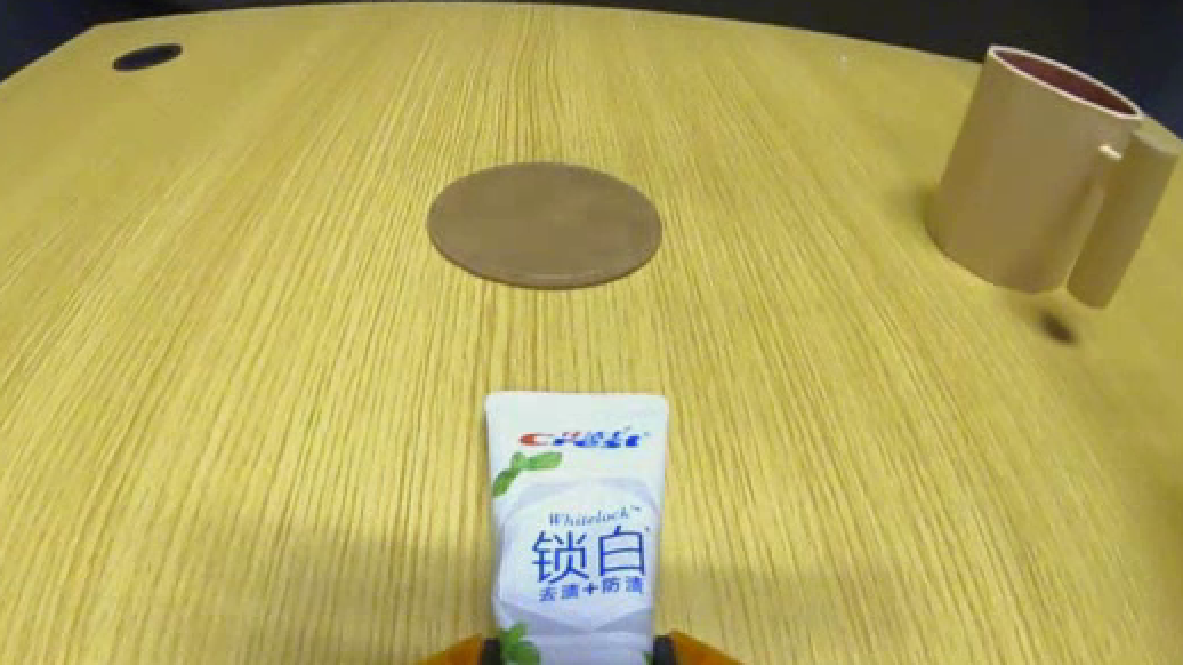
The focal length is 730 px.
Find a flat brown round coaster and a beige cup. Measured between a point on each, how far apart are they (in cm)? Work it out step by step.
Flat brown round coaster: pixel (544, 225), depth ≈ 29.0 cm
Beige cup: pixel (1042, 170), depth ≈ 24.4 cm
Offset across the image ≈ 20.2 cm
Depth offset = 29.0 - 24.4 = 4.6 cm
Distance = sqrt(offset across the image^2 + depth offset^2) = sqrt(20.2^2 + 4.6^2) = 20.7 cm
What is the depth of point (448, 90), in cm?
39.8
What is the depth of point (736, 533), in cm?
18.6
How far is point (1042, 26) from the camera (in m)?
0.526
